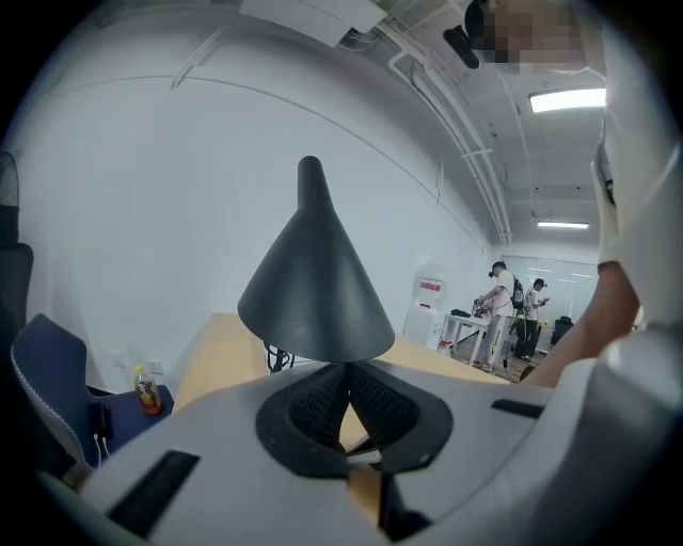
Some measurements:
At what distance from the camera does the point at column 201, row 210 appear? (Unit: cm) Its depth is about 60.8 centimeters.
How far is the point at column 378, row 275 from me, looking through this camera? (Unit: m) Its depth is about 1.252 meters.
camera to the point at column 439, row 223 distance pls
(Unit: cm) Its depth is about 169.3 centimeters.
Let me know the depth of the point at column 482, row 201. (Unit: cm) Roughly 276.2 centimeters.
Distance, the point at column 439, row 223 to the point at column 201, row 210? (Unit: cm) Approximately 214.4 centimeters.
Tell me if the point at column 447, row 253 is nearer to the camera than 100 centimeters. no
